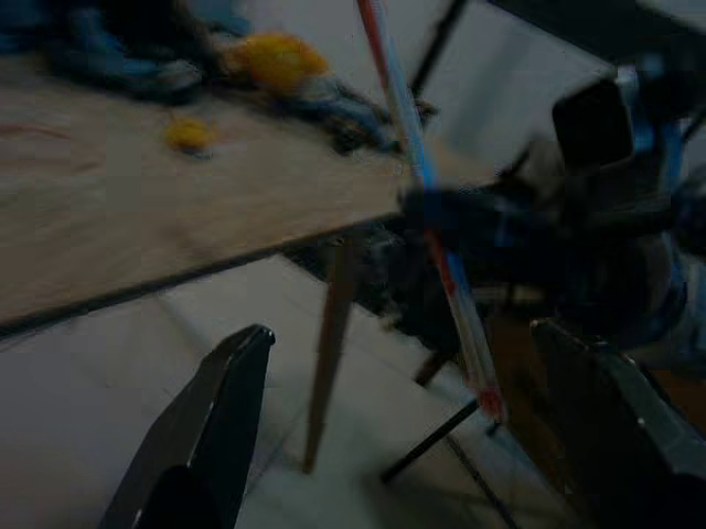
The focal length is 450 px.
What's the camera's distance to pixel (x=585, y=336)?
8.9 centimetres.
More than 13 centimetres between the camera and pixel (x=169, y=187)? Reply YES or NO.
YES
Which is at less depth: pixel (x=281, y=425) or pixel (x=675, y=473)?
The nearer one is pixel (x=675, y=473).
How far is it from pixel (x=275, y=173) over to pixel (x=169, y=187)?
Roughly 10.3 centimetres in a straight line.
